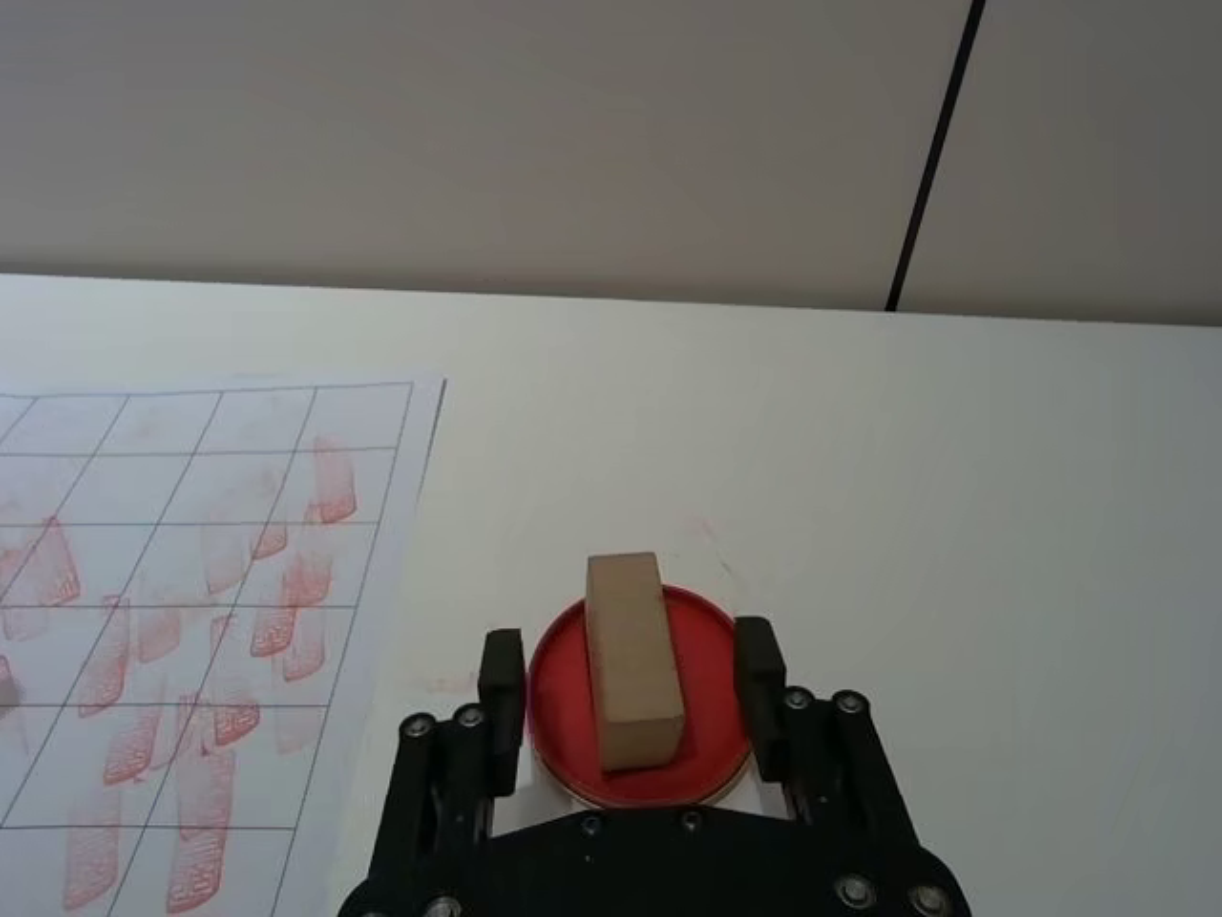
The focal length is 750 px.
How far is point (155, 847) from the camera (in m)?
0.20
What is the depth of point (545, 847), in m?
0.11
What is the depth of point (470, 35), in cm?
25.8
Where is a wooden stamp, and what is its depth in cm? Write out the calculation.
Pixel: (631, 619)
Edges: (622, 555), (645, 769)
Apparent span = sqrt((645 - 622)^2 + (769 - 555)^2) = 215 px
Real span: about 5.4 cm
Depth = focal length * real span / apparent span = 750 * 5.4 / 215 = 18.8 cm
